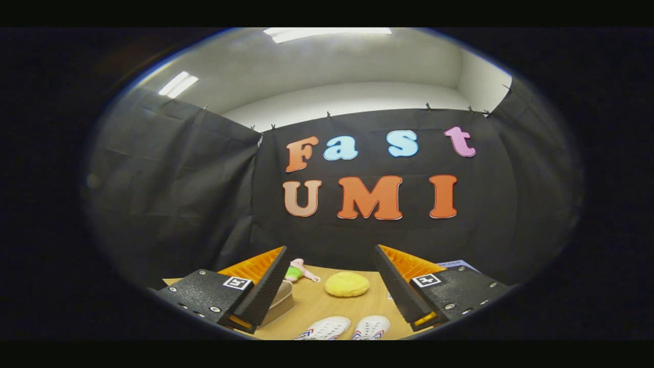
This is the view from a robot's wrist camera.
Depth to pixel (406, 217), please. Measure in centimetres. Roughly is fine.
The z-distance from the camera to pixel (406, 217) is 54 cm.
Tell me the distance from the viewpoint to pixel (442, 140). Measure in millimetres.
Relative to the camera, pixel (442, 140) sits at a depth of 447 mm.
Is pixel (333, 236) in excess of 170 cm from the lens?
No.
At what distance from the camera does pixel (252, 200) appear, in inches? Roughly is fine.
The z-distance from the camera to pixel (252, 200) is 36 in.
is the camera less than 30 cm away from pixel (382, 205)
No.
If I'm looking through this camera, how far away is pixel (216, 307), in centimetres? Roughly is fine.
From the viewpoint of this photo, pixel (216, 307) is 5 cm away.
